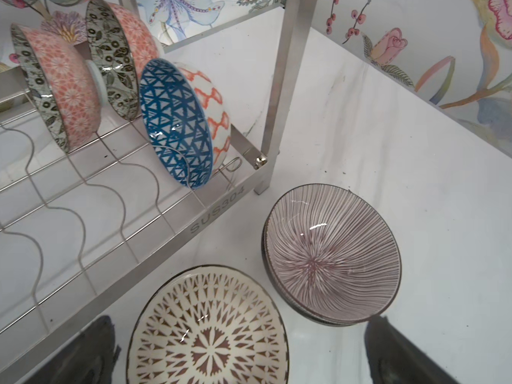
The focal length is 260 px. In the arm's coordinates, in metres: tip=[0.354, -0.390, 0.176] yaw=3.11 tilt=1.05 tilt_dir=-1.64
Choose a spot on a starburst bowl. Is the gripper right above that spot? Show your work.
Starburst bowl: pixel (207, 347)
Spot straight below the gripper: (226, 352)
Gap right in the picture ≈ -0.017 m
Gap up in the picture ≈ 0.004 m
Picture right, in the arm's axes = (cos(yaw), sin(yaw)) = (cos(3.11), sin(3.11)) = (-1.000, 0.032)
Picture up, in the arm's axes = (-sin(yaw), cos(yaw)) = (-0.032, -1.000)
Move = gap right · picture right + gap up · picture up = -0.017 · (-1.000, 0.032) + 0.004 · (-0.032, -1.000) = (0.017, -0.005) m
Target = tip + move = (0.354, -0.390) + (0.017, -0.005) = (0.371, -0.395) m
Length of the move = √(0.017² + (-0.005)²) = 0.018 m
Lined up (within 0.02 m)? 0.018 < 0.02, so yes
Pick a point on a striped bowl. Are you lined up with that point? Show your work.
Striped bowl: pixel (333, 255)
Spot straight below the gripper: (226, 352)
Gap right in the picture ≈ 0.104 m
Gap up in the picture ≈ 0.076 m
Picture right, in the arm's axes = (cos(yaw), sin(yaw)) = (cos(3.11), sin(3.11)) = (-1.000, 0.032)
Picture up, in the arm's axes = (-sin(yaw), cos(yaw)) = (-0.032, -1.000)
Move = gap right · picture right + gap up · picture up = 0.104 · (-1.000, 0.032) + 0.076 · (-0.032, -1.000) = (-0.106, -0.073) m
Target = tip + move = (0.354, -0.390) + (-0.106, -0.073) = (0.248, -0.463) m
Length of the move = √((-0.106)² + (-0.073)²) = 0.129 m
Lined up (within 0.02 m)? 0.129 ≥ 0.02, so no
